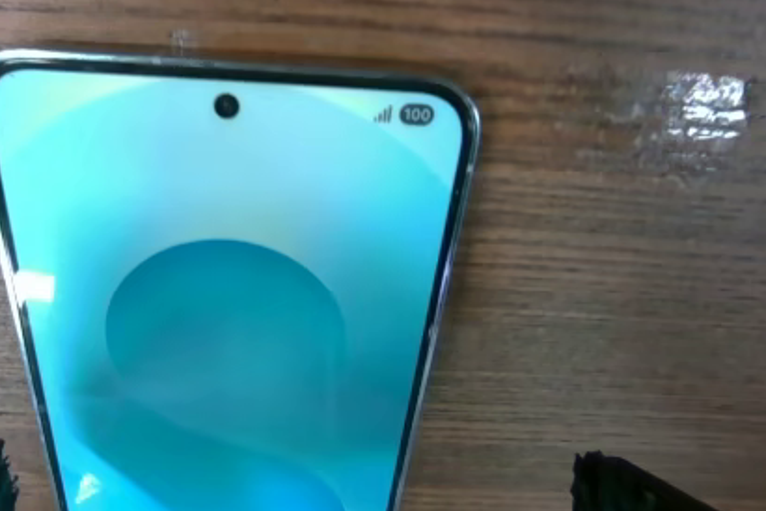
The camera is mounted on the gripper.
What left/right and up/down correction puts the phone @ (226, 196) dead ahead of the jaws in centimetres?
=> 1.1 centimetres left, 4.2 centimetres up
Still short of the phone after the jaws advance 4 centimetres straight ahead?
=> No
